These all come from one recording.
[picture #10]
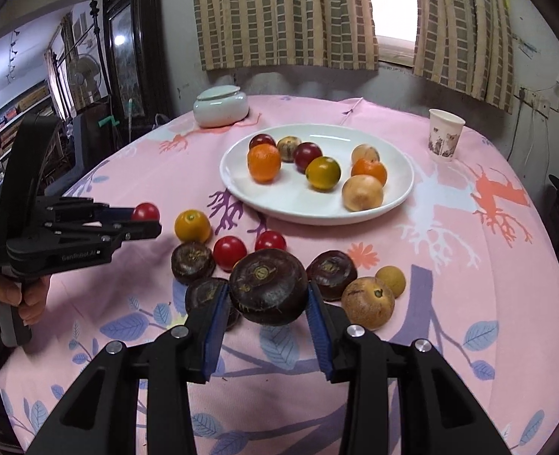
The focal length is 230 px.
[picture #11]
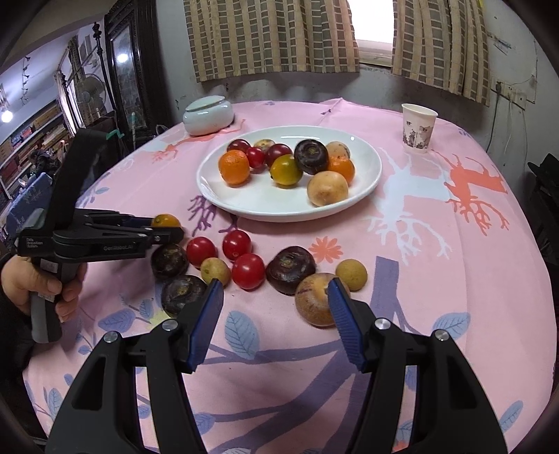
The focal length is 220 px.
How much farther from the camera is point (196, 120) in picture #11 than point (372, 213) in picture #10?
25.6 cm
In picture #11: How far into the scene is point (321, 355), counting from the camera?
Approx. 13.3 cm
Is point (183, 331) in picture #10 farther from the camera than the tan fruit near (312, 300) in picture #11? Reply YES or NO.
NO
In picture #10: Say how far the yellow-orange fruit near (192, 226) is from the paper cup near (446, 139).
Approx. 40.9 cm
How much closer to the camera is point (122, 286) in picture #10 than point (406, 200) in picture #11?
4.0 cm
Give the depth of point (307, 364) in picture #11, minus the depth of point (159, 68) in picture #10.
-93.0 cm
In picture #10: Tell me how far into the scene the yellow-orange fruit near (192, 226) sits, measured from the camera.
Approx. 20.8 cm
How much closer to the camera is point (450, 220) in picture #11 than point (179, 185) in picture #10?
12.4 cm
